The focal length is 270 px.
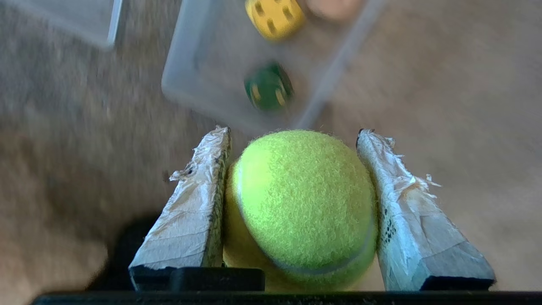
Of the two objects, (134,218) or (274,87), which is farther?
(134,218)

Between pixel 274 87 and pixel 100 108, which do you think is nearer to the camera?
pixel 274 87

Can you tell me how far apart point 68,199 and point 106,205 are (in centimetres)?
7.8

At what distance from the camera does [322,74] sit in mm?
381

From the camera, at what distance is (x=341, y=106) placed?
403mm

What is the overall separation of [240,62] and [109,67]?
0.198m

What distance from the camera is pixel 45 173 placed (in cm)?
51.2

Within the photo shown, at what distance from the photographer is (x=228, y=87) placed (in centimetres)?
40.1

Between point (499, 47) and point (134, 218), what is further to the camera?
point (134, 218)

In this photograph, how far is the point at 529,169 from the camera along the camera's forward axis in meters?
0.437

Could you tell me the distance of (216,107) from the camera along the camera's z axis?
0.419m

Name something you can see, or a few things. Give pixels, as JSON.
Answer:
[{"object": "tennis ball", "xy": [302, 203]}]

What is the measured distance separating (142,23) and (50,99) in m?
0.213

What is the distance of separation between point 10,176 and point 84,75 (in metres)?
0.300

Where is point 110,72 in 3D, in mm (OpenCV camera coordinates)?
(-242, -124, 403)

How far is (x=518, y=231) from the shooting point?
510 mm

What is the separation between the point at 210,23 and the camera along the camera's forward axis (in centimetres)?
35.8

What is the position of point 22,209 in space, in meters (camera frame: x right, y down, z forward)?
(-0.524, 0.114, 0.565)
